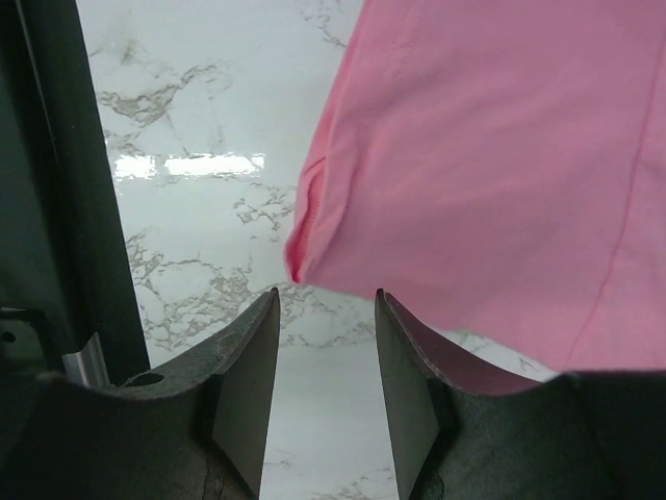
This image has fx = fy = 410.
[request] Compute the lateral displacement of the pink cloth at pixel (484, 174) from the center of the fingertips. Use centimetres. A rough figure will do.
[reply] Right by 8 cm
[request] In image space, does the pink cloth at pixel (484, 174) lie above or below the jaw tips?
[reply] Above
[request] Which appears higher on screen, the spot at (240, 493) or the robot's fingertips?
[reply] The robot's fingertips
